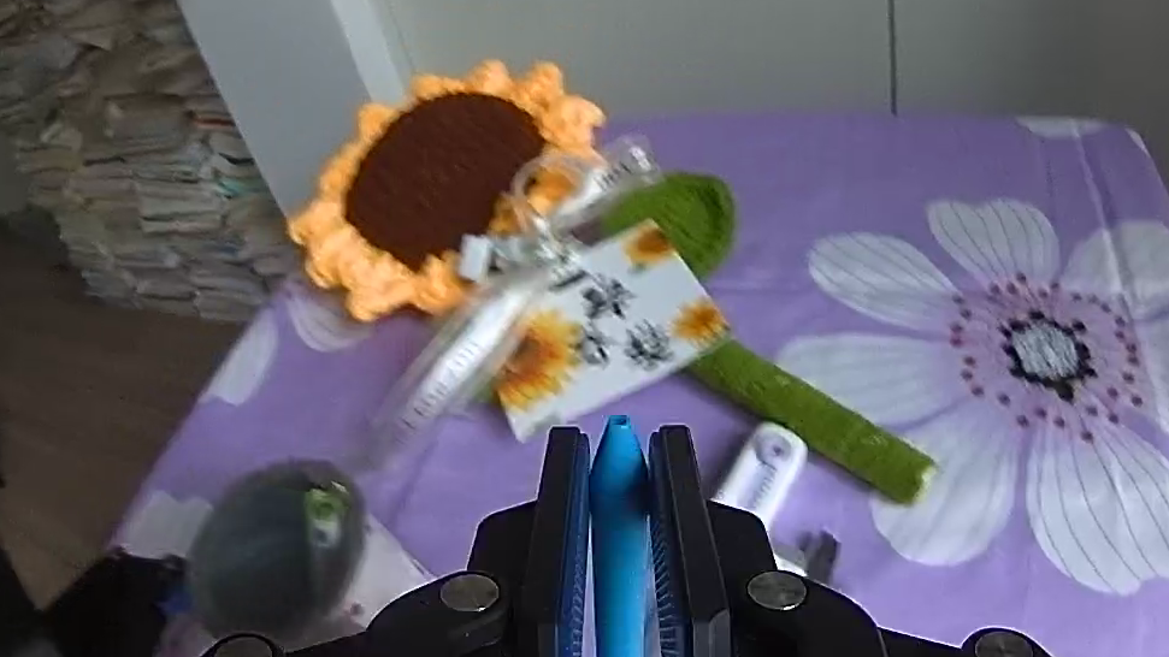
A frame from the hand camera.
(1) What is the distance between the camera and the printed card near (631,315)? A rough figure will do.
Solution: 35 centimeters from the camera.
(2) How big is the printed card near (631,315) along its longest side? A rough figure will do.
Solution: Around 11 centimeters long.
